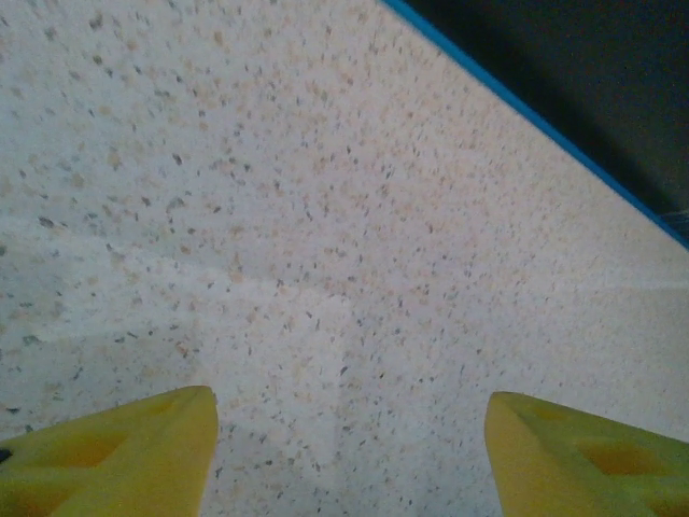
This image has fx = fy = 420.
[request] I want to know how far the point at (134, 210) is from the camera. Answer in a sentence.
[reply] I'd estimate 135 mm.
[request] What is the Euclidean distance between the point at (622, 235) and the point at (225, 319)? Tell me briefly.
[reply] Around 412 mm, point to point.
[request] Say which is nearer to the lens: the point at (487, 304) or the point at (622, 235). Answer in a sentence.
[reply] The nearer one is the point at (487, 304).
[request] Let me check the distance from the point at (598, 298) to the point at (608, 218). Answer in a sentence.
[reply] I get 82 mm.
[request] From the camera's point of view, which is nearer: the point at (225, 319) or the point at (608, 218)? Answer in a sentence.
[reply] The point at (225, 319) is the nearer one.
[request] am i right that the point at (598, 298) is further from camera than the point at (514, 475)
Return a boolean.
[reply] True
